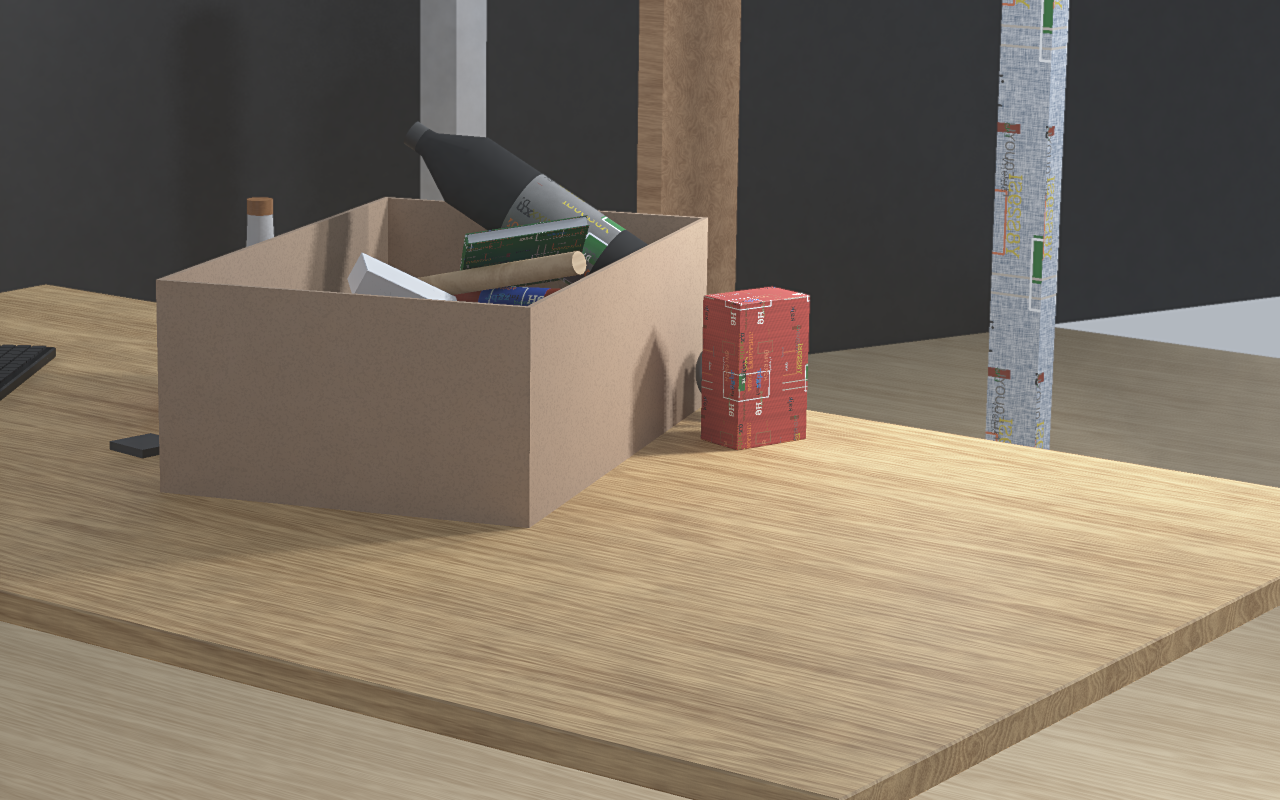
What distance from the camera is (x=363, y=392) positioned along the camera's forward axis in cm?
301.4

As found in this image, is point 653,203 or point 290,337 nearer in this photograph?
point 290,337

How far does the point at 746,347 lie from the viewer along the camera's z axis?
3.302 meters

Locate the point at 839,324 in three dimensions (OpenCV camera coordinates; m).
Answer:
(0.503, -0.190, 7.680)

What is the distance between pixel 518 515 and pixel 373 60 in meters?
3.946

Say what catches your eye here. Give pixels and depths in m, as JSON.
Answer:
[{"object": "box", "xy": [754, 367], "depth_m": 3.315}, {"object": "tile", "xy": [137, 445], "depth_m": 3.266}]

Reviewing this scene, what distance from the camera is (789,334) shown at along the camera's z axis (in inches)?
131.38

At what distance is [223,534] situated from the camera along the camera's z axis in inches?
116.11

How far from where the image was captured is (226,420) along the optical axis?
3.067 meters

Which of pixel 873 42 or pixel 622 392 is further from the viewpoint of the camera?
pixel 873 42

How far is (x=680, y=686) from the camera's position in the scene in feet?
8.204

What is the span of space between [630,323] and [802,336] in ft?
0.701

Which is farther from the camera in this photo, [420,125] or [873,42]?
[873,42]

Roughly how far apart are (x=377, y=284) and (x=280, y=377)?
7.54 inches

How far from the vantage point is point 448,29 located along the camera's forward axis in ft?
18.912

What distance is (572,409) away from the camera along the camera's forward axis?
10.128 feet

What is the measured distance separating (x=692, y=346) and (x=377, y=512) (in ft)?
1.888

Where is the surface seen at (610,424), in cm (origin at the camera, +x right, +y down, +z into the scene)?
(-3.1, 2.6, 321.1)
